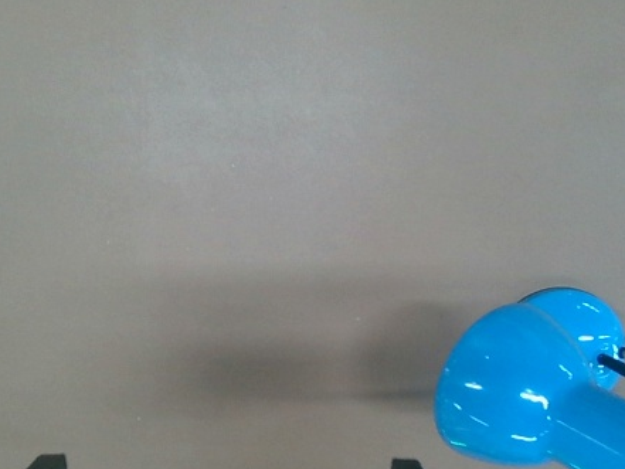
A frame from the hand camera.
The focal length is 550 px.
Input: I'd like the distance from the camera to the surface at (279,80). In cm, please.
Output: 54.1 centimetres
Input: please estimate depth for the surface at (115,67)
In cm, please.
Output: 52.6 centimetres
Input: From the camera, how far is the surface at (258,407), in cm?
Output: 57.0 centimetres
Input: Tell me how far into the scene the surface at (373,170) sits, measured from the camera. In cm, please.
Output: 55.7 centimetres
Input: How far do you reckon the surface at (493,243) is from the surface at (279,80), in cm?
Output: 27.0 centimetres
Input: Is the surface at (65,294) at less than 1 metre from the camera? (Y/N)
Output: Y
